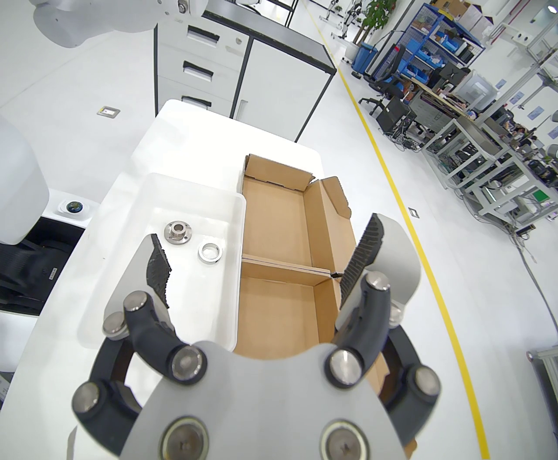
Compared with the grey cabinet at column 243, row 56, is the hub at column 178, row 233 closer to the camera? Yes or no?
Yes
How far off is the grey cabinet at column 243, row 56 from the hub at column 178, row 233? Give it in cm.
85.6 centimeters
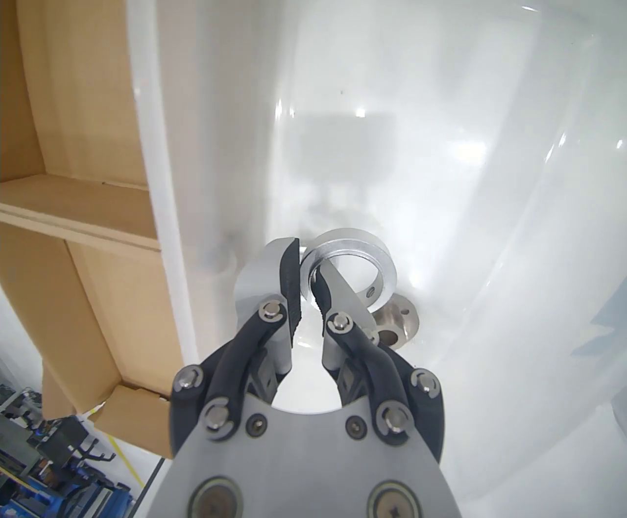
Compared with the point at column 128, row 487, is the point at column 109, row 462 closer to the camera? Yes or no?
Yes
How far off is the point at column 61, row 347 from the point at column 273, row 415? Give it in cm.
34.8 centimeters
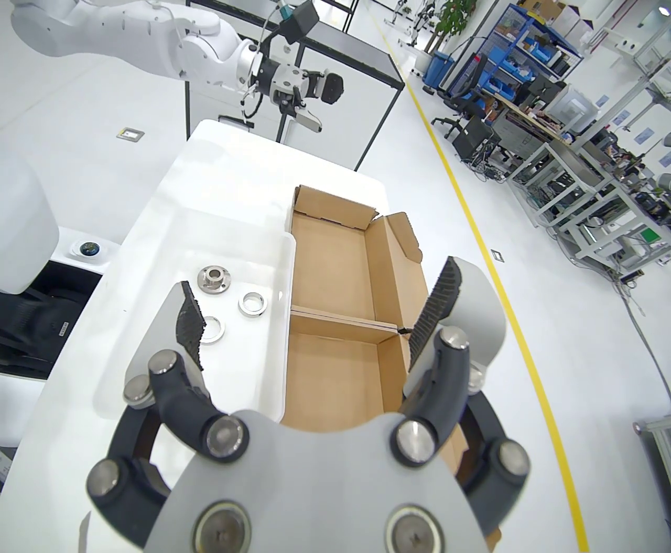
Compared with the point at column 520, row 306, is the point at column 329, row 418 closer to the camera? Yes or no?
Yes
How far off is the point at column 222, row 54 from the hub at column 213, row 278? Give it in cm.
38.4 centimeters
